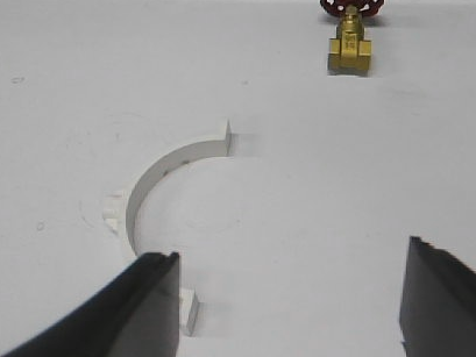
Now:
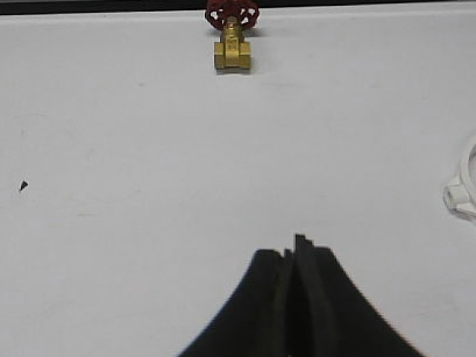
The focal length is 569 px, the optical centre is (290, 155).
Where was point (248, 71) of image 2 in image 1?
[366, 73]
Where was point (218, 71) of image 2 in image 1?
[331, 71]
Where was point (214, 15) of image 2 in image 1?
[330, 1]
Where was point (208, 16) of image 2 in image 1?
[324, 2]
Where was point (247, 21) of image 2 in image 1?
[367, 8]
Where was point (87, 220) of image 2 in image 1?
[183, 252]
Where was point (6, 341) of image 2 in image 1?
out of view
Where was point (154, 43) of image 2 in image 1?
[260, 30]
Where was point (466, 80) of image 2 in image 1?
out of view
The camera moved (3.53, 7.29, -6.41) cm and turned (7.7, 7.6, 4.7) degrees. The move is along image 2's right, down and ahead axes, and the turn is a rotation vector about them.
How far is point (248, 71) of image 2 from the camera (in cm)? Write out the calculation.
In image 1: (366, 73)
Lens distortion: small
Without the rotation = (366, 73) rotated by (-7.7, -7.6, -4.7) degrees = (286, 148)
Parallax in y = 148 - 71 = 77 px
Pixels from centre = 148 - 155 = -7 px
Depth = (focal length * move down - pixels from centre * move ahead) / parallax = (569 * 7.29 - (-7) * (-6.41)) / 77 = (4148.01 - 44.87) / 77 = 4103.14 / 77 = 53.3 cm
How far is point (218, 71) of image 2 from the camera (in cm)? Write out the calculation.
In image 1: (331, 71)
Lens distortion: small
Without the rotation = (331, 71) rotated by (-7.7, -7.6, -4.7) degrees = (252, 148)
Parallax in y = 148 - 71 = 77 px
Pixels from centre = 148 - 155 = -7 px
Depth = (focal length * move down - pixels from centre * move ahead) / parallax = (569 * 7.29 - (-7) * (-6.41)) / 77 = (4148.01 - 44.87) / 77 = 4103.14 / 77 = 53.3 cm
